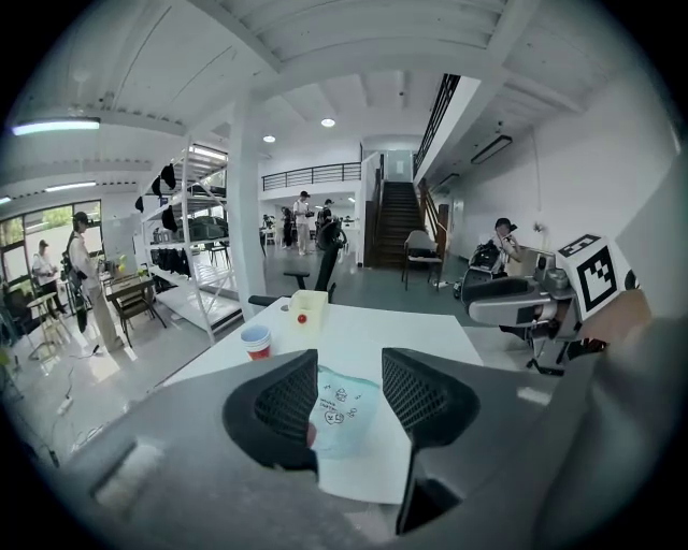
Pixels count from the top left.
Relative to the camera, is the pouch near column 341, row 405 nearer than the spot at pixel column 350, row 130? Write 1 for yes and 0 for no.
1

